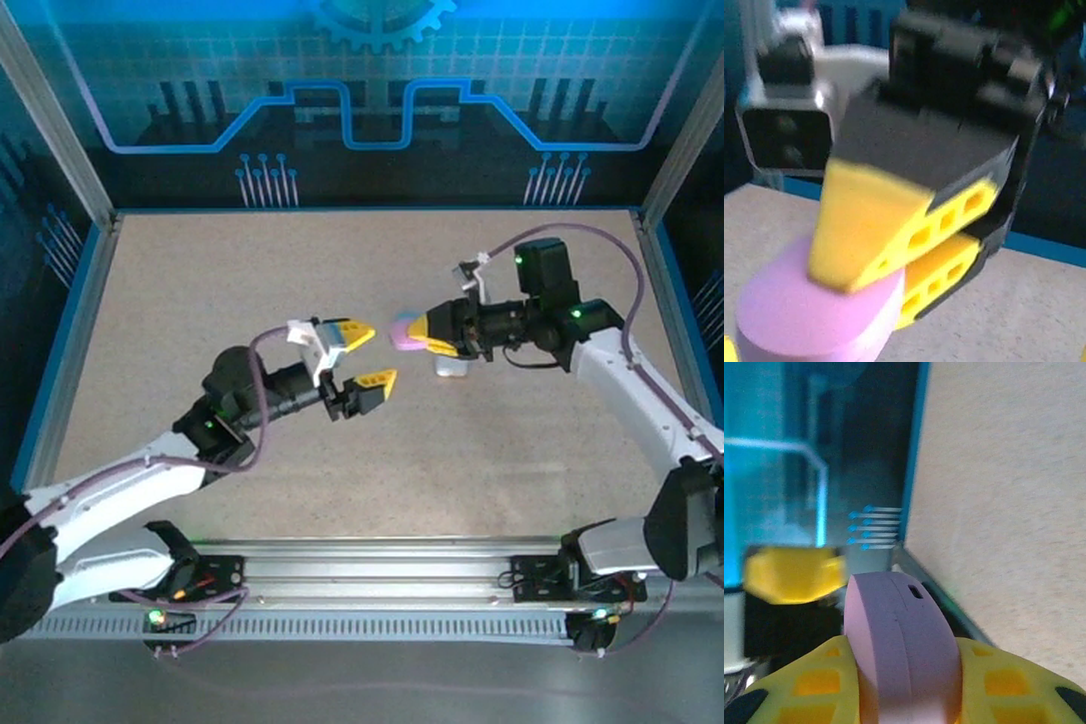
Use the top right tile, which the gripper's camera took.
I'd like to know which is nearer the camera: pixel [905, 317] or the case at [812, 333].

The case at [812, 333]

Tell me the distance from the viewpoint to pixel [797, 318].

About 12.6 cm

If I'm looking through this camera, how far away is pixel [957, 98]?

About 17.7 cm

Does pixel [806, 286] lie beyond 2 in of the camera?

Yes

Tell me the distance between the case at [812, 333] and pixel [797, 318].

About 0.6 cm

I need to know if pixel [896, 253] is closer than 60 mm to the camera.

No

